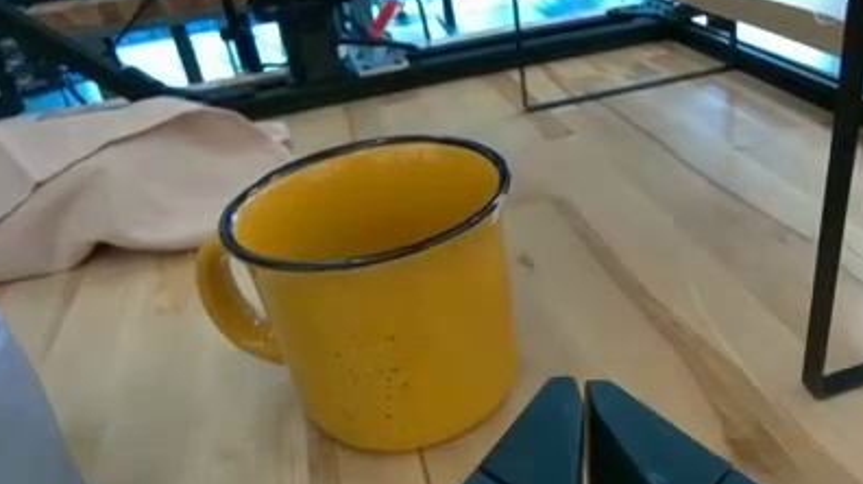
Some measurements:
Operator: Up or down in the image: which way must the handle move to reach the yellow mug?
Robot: up
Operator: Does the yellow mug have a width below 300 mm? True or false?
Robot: true
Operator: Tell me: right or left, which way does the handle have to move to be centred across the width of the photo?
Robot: right
